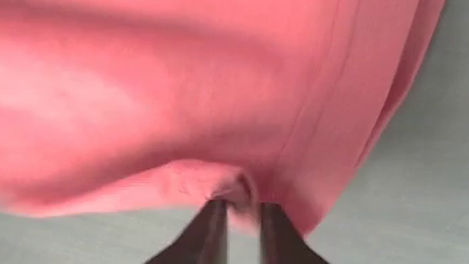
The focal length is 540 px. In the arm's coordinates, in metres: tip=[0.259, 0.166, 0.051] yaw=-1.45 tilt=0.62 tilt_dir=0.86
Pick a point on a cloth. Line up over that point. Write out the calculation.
Cloth: pixel (107, 12)
Going straight down, the gripper lands at: (282, 167)
Error right in the image ≈ -0.067 m
Error up in the image ≈ 0.043 m
Image right, in the arm's axes = (cos(yaw), sin(yaw)) = (cos(-1.45), sin(-1.45)) = (0.121, -0.993)
Image up, in the arm's axes = (-sin(yaw), cos(yaw)) = (0.993, 0.121)
Move = error right * image right + error up * image up = -0.067 * (0.121, -0.993) + 0.043 * (0.993, 0.121) = (0.035, 0.072) m
New position = tip + move = (0.259, 0.166) + (0.035, 0.072) = (0.294, 0.238) m
Distance to move = sqrt(0.035^2 + 0.072^2) = 0.080 m
Already lined up (within 0.02 m)? 0.080 >= 0.02, so no
